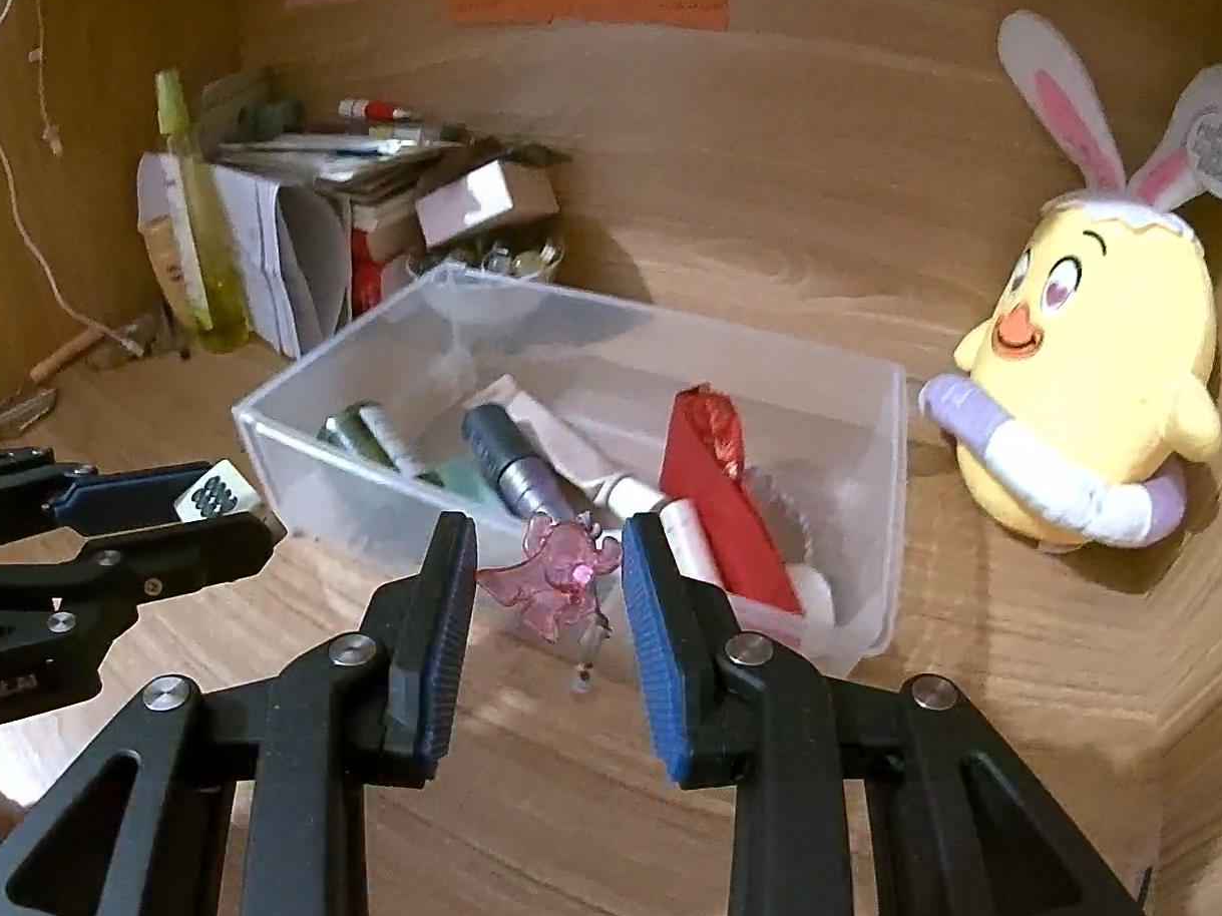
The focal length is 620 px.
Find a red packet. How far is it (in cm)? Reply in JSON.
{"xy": [701, 468], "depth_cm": 24.6}
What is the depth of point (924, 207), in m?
0.318
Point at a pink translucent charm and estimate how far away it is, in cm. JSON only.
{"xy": [550, 590], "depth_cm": 12.2}
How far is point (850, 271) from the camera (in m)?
0.363
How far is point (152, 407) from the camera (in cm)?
38.1
